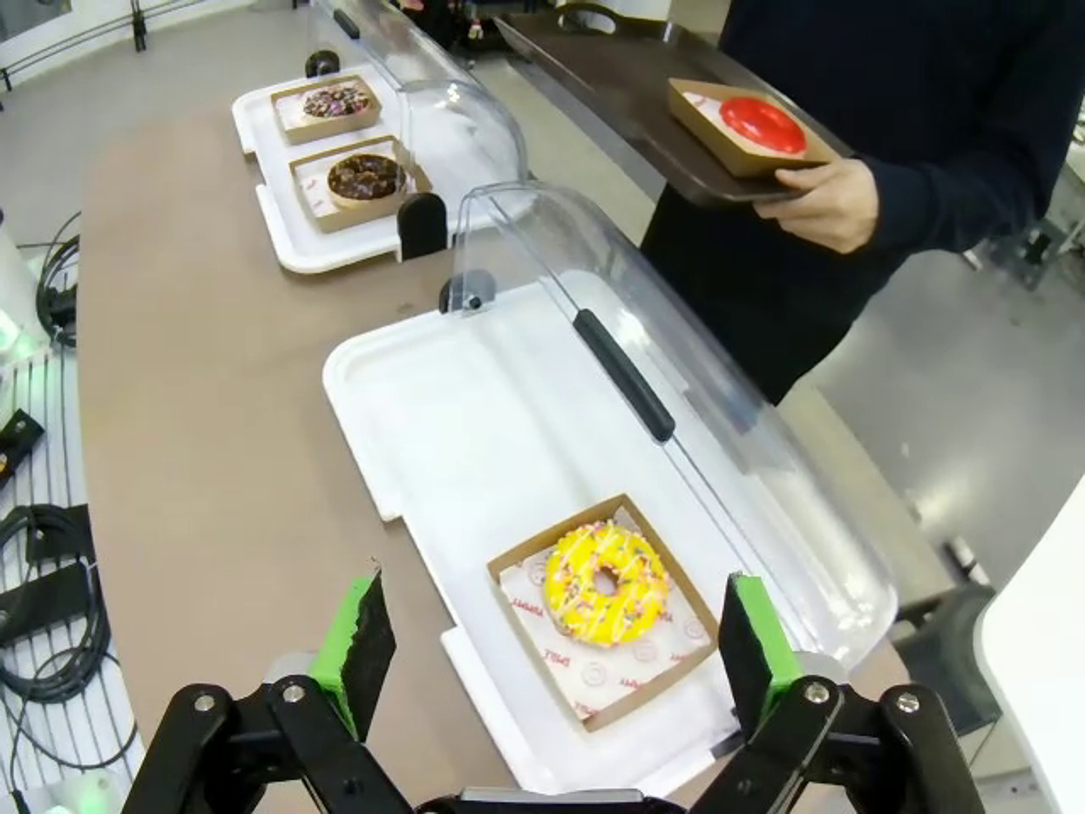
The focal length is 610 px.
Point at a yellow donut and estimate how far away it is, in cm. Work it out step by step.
Position in the image: (594, 618)
Edge pixels: (545, 596), (663, 572)
Apparent span = √((663 − 545)² + (596 − 572)²) = 120 px
Real span ≈ 9.1 cm
Distance from the camera = focal length × real span ÷ apparent span = 610 × 9.1 ÷ 120 = 46.3 cm
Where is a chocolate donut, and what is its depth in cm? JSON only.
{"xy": [363, 177], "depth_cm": 66.7}
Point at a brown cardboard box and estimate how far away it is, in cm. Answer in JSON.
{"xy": [743, 165], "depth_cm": 41.8}
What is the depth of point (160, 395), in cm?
51.1
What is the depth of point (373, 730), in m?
0.390
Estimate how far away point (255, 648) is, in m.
0.407
